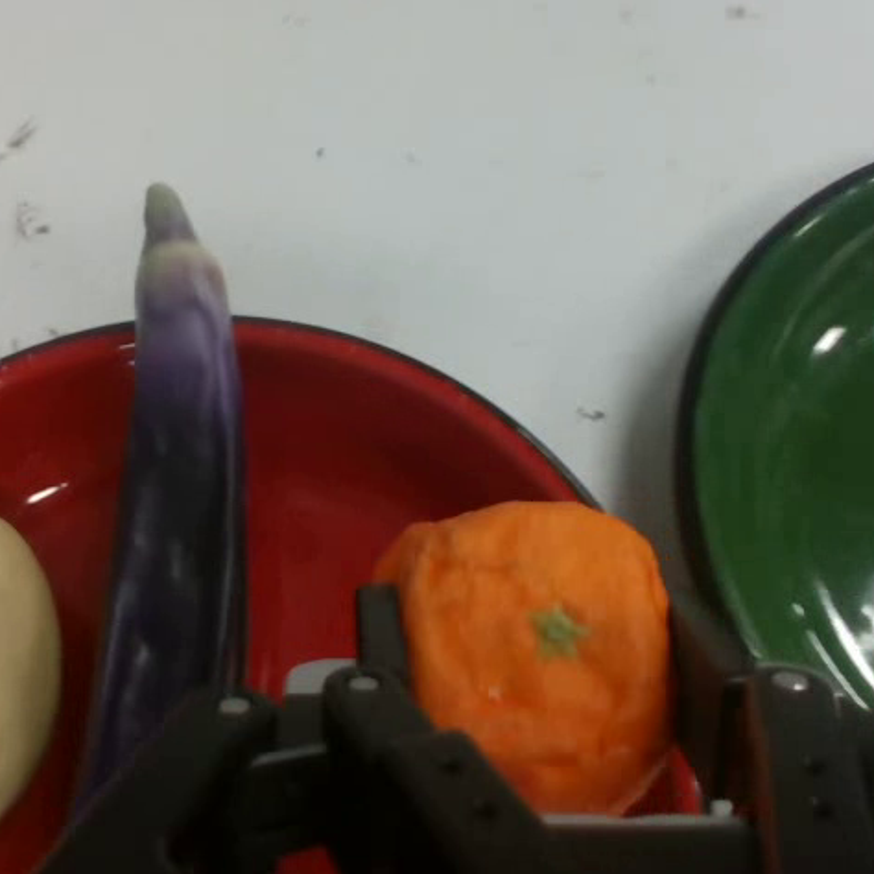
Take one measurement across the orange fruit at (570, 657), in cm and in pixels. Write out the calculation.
Physical size ≈ 3.7 cm
Endpoints: (410, 662), (668, 655)
Size in pixels = √((668 − 410)² + (662 − 655)²) = 258 px
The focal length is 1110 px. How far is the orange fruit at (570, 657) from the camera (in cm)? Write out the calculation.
Distance = focal length × physical size ÷ size in pixels = 1110 × 3.7 ÷ 258 = 15.9 cm
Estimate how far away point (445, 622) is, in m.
0.17
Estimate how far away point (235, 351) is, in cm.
28.0
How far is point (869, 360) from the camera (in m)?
0.31
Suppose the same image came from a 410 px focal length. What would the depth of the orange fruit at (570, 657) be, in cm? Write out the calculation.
Distance = focal length × physical size ÷ size in pixels = 410 × 3.7 ÷ 258 = 5.9 cm
